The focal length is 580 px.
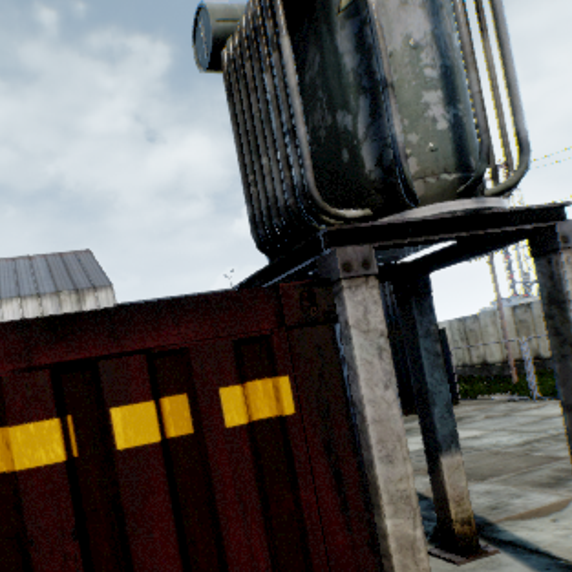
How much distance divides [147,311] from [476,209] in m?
3.68

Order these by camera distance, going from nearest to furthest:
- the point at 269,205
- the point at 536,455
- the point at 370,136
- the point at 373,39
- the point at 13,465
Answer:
1. the point at 13,465
2. the point at 373,39
3. the point at 370,136
4. the point at 269,205
5. the point at 536,455

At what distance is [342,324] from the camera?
15.1ft

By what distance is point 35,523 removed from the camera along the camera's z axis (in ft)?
6.35

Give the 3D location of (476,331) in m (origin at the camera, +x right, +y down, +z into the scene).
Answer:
(10.64, 2.83, 34.77)

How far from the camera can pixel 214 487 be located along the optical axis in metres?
2.22

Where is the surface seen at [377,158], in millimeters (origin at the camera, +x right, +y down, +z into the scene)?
(758, -1068, 5394)

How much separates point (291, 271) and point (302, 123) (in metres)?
1.27

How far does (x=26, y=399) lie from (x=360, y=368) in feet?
9.52

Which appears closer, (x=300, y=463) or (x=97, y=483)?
(x=97, y=483)

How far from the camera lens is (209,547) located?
2189 mm

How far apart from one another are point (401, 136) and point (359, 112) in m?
0.73

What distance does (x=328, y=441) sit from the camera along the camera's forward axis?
7.99 feet

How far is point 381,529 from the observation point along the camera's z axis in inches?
173

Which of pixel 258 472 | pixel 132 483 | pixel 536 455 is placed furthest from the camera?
pixel 536 455

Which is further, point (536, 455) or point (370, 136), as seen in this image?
point (536, 455)

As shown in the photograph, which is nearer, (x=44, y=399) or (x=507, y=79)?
(x=44, y=399)

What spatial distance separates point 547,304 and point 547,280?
214 millimetres

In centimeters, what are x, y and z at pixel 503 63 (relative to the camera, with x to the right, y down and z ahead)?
(181, -185, 556)

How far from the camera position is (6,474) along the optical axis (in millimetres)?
1955

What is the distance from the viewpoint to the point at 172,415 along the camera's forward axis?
2.24m

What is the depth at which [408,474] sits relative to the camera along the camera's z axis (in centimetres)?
447

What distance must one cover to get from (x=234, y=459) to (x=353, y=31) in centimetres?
442
